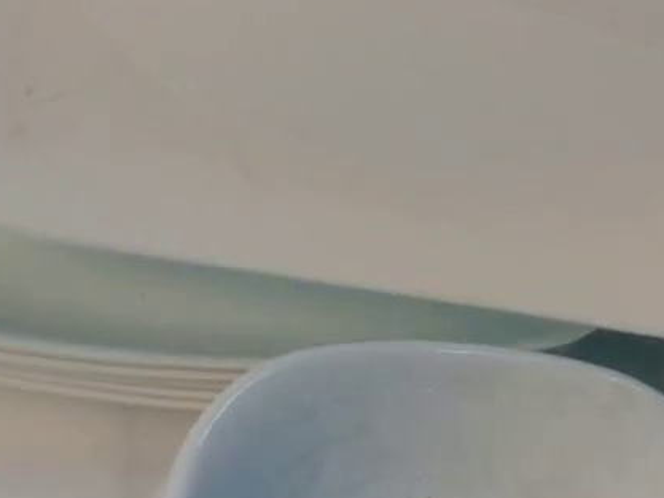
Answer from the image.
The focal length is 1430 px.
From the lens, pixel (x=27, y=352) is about 32.8 cm away.
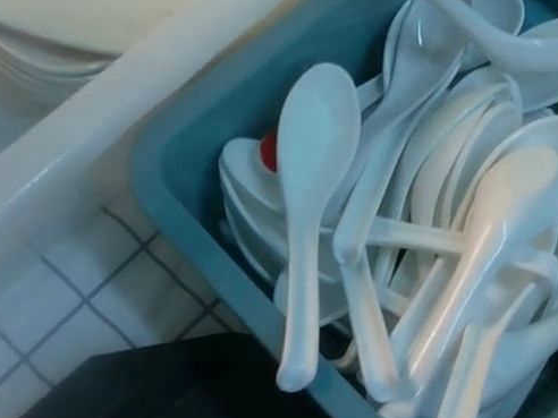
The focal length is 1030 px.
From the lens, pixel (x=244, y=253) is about 48.8 cm away.
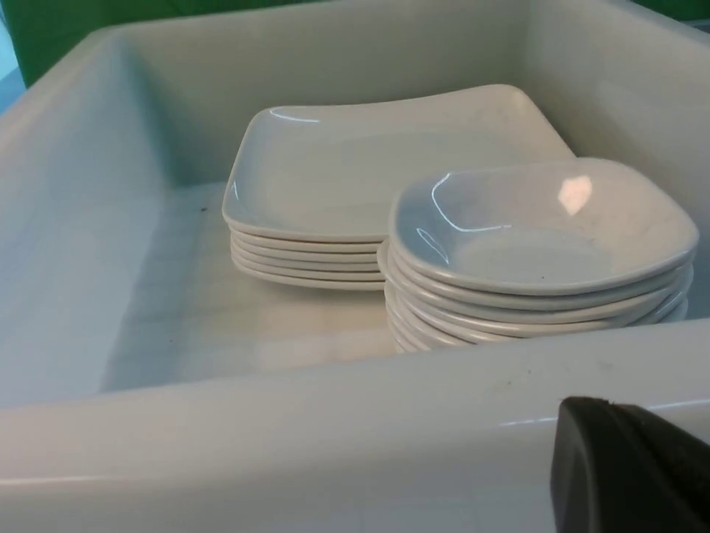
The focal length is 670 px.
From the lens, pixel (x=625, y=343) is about 16.4 cm away.
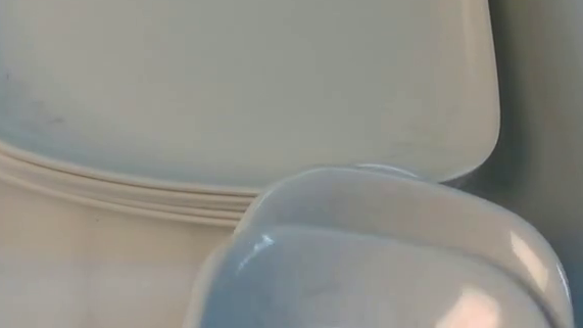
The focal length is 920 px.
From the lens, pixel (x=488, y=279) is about 32.7 cm away.
